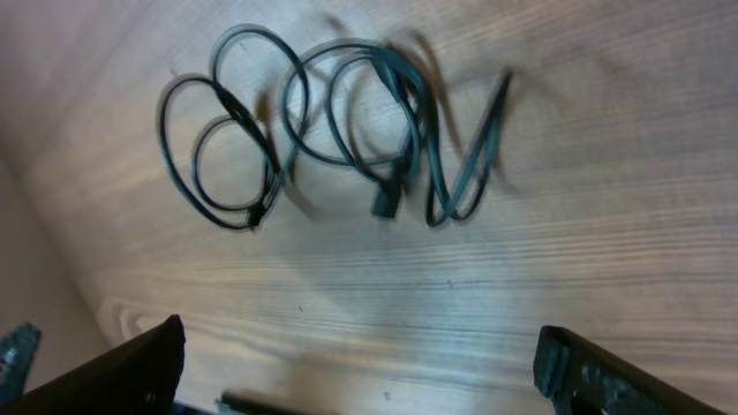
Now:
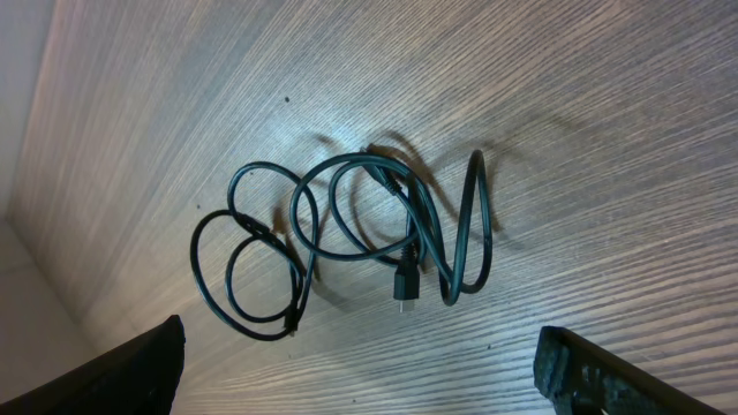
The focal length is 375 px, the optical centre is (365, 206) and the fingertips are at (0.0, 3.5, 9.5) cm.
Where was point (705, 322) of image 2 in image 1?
[665, 297]
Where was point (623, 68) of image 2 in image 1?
[699, 10]
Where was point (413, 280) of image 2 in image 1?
[393, 201]
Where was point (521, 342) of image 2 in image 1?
[482, 283]
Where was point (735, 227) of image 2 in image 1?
[733, 212]
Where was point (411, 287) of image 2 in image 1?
[390, 206]
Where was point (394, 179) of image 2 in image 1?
[403, 85]
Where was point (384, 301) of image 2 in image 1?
[357, 216]
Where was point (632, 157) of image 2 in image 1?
[664, 117]
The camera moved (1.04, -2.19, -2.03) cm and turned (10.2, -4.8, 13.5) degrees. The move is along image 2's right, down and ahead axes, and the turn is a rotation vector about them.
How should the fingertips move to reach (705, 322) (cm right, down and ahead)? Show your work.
Same point in image 1: (665, 297)
Lens distortion: small
Without the rotation = (665, 297) rotated by (-10.2, 4.8, -13.5) degrees = (760, 293)
Shift in x = 760 - 705 = 55 px
Pixels from centre = 760 - 365 = 395 px
Depth = (focal length * move right - pixels from centre * move ahead) / shift = (375 * 1.04 - 395 * (-2.03)) / 55 = (390 - (-801.85)) / 55 = 1191.85 / 55 = 21.7 cm
Right of the camera ≈ 19.9 cm
Down from the camera ≈ 6.7 cm
From the fingertips = (right, down, depth) - fingertips = (19.9, 6.7, 21.7) - (0.0, 3.5, 9.5) = (19.9, 3.2, 12.2) cm
Would closing now pinch that exact spot? no
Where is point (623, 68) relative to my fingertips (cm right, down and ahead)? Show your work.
Same point in image 1: (699, 10)
Lens distortion: small
Without the rotation = (699, 10) rotated by (-10.2, 4.8, -13.5) degrees = (676, 5)
Shift in y = 5 - 68 = -63 px
Pixels from centre = 5 - 206 = -201 px
Depth = (focal length * move down - pixels from centre * move ahead) / shift = (375 * (-2.19) - (-201) * (-2.03)) / (-63) = (-821.25 - 408.03) / (-63) = -1229.28 / (-63) = 19.5 cm
Right of the camera ≈ 13.6 cm
Down from the camera ≈ -7.3 cm
From the fingertips = (right, down, depth) - fingertips = (13.6, -7.3, 19.5) - (0.0, 3.5, 9.5) = (13.6, -10.8, 10.0) cm
Would closing now pinch that exact spot? no
